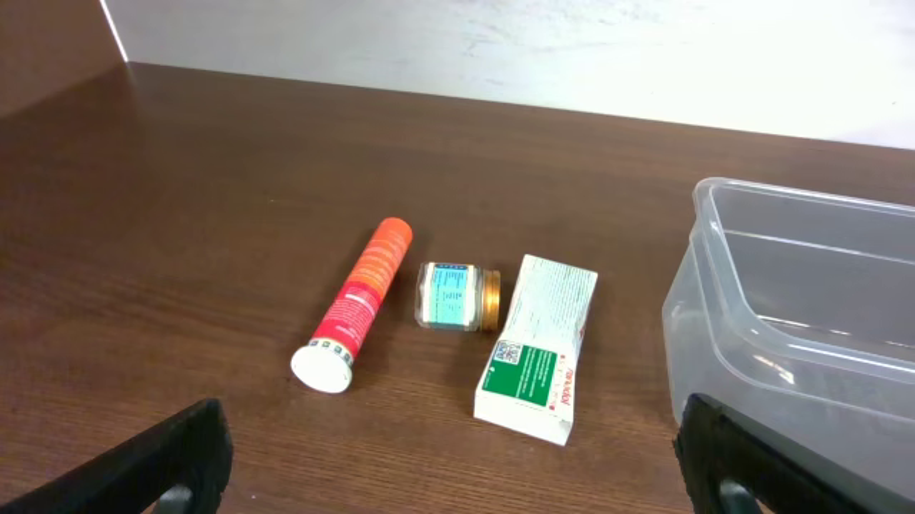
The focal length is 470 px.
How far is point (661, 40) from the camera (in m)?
0.519
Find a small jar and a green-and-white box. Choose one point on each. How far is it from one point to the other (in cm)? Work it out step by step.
Small jar: at (455, 286), depth ≈ 28.4 cm
Green-and-white box: at (525, 390), depth ≈ 24.1 cm
Gap across the image ≈ 6.3 cm
Depth gap = 28.4 - 24.1 = 4.3 cm
Total distance = √(gap across the image² + depth gap²) = √(6.3² + 4.3²) = 7.6 cm
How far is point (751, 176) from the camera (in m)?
0.486
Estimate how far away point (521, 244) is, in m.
0.379
